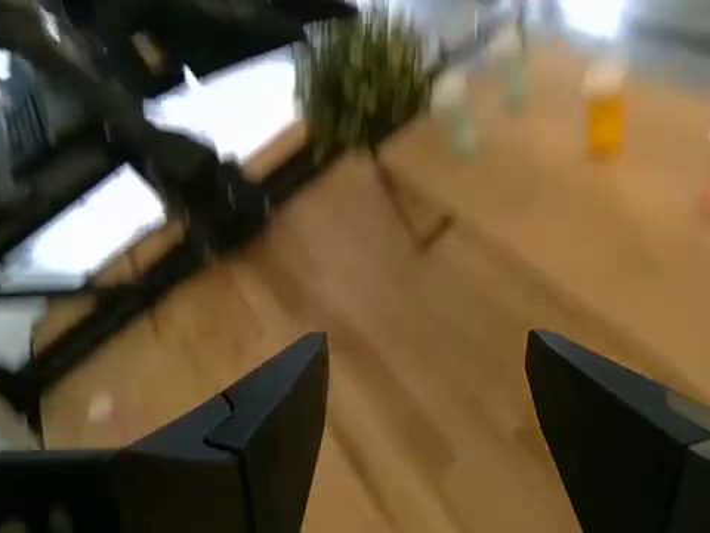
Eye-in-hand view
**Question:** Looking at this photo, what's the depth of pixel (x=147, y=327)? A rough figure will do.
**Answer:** 68 cm.

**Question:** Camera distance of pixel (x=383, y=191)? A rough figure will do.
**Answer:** 65 cm.

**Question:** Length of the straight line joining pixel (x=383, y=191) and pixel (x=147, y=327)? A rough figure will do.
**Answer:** 38 cm.

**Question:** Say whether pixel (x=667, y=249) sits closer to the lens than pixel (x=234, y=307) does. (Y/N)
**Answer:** Y.

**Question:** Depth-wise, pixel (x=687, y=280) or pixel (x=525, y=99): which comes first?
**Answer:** Pixel (x=687, y=280).

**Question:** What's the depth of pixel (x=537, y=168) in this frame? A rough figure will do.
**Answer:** 37 cm.

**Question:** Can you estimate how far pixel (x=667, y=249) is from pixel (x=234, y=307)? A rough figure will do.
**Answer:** 50 cm.

